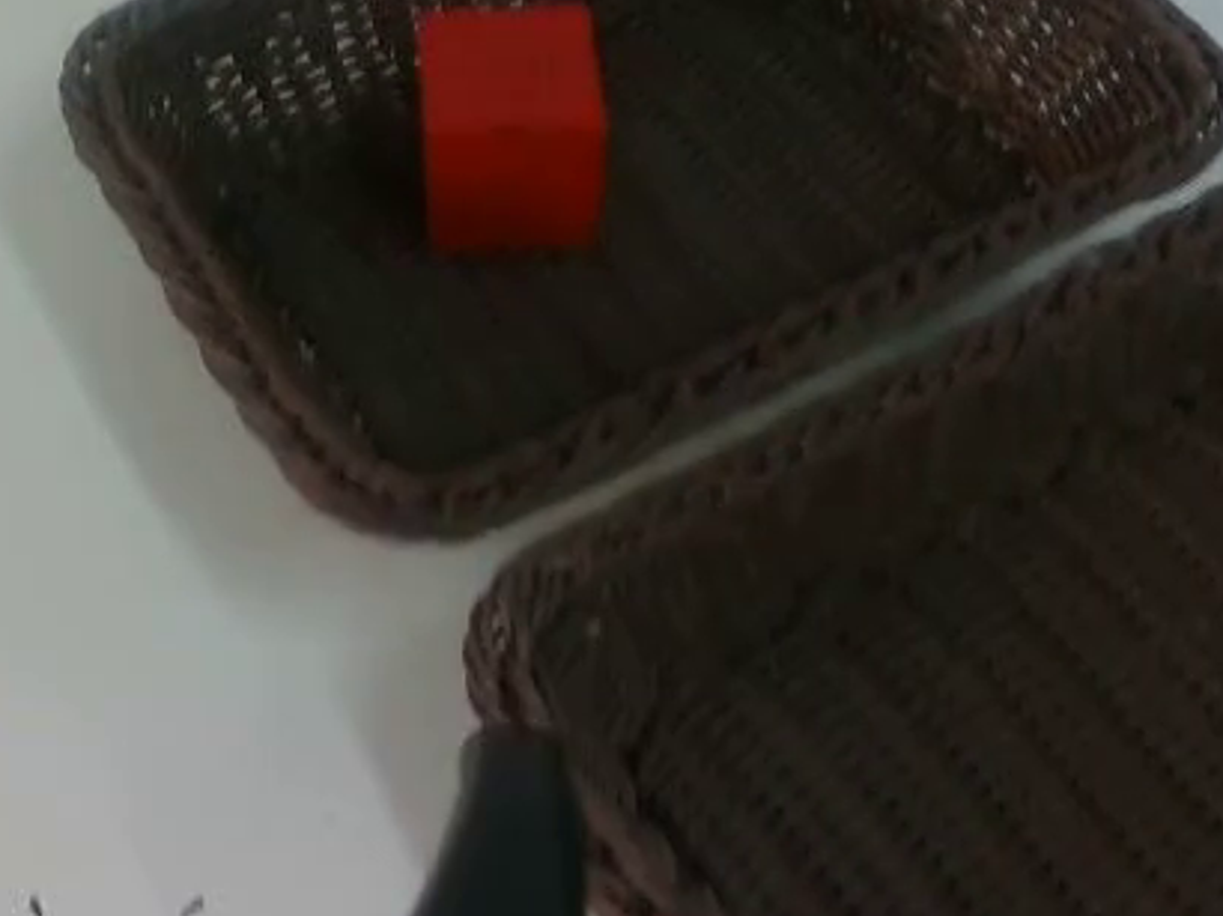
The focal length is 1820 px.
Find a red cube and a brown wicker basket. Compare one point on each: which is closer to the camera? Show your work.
Red cube: at (505, 76), depth ≈ 50.0 cm
Brown wicker basket: at (890, 70), depth ≈ 57.5 cm
Comparison: 50.0 < 57.5
Closer: red cube
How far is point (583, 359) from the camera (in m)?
0.511
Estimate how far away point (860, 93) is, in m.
0.569
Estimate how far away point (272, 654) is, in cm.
48.1
